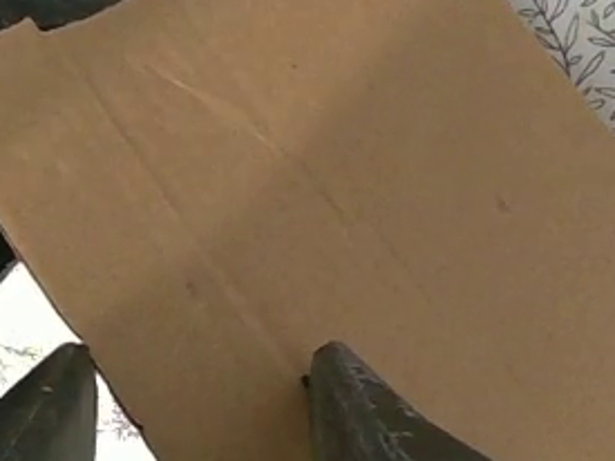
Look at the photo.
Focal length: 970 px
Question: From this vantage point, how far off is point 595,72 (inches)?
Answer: 8.2 in

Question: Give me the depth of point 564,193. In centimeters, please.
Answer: 18.4 cm

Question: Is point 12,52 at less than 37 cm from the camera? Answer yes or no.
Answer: Yes

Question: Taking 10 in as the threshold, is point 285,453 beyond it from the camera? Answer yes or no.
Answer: No

